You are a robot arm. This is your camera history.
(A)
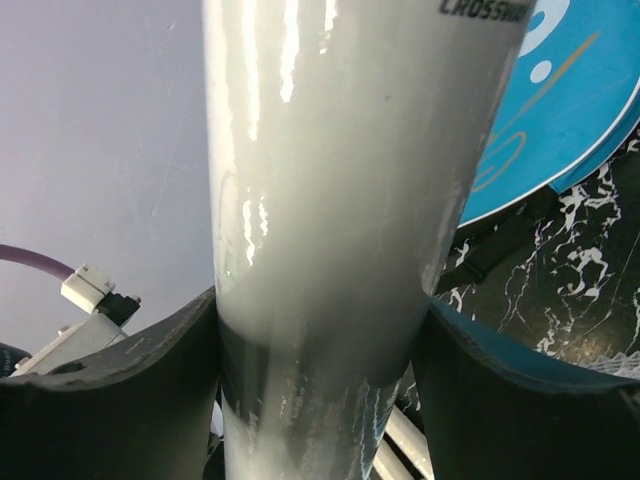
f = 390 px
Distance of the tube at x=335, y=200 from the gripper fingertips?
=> Approximately 3.3 in.
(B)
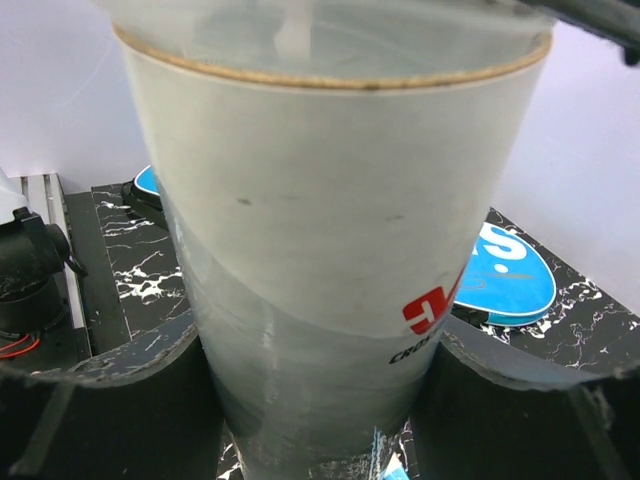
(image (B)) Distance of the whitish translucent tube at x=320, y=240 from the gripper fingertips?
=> Approximately 3.8 in.
